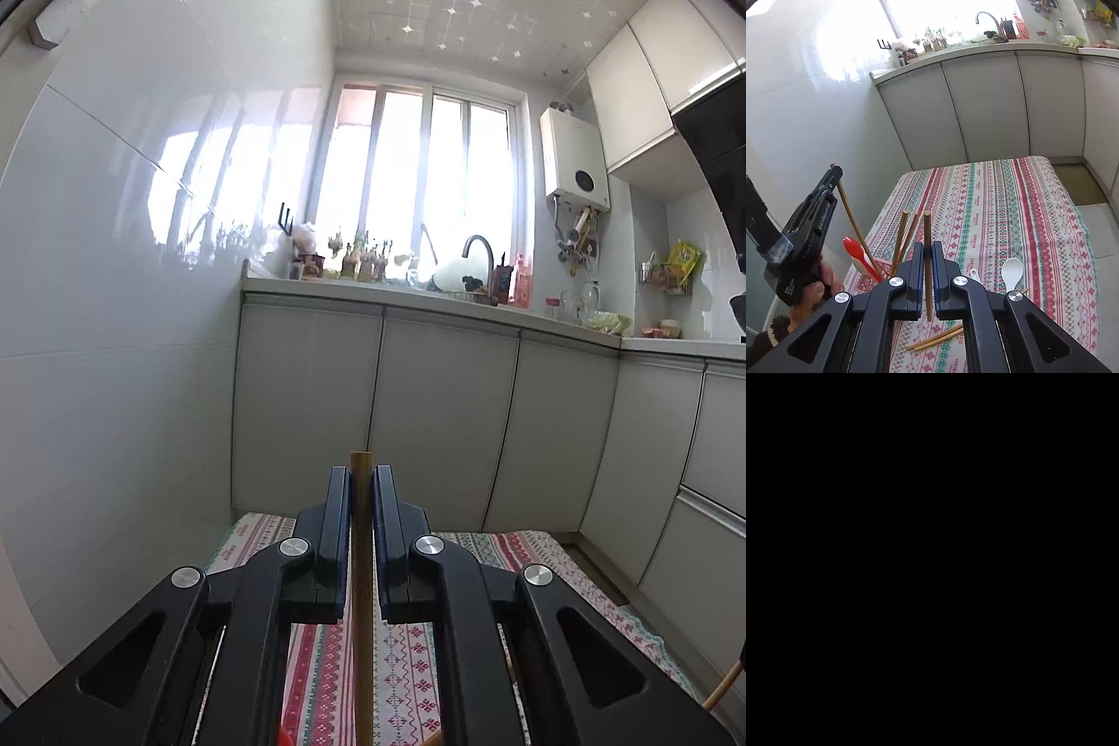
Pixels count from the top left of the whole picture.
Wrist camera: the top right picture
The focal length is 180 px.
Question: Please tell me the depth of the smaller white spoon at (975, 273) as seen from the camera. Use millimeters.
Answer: 327 mm

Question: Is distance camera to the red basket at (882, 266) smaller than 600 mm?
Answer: Yes

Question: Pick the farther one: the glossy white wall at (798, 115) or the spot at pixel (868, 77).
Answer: The spot at pixel (868, 77)

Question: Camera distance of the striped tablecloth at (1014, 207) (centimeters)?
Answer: 43.9 cm

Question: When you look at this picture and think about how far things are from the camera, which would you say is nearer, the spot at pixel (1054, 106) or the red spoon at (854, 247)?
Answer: The red spoon at (854, 247)

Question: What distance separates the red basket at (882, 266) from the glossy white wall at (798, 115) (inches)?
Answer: 23.3 in

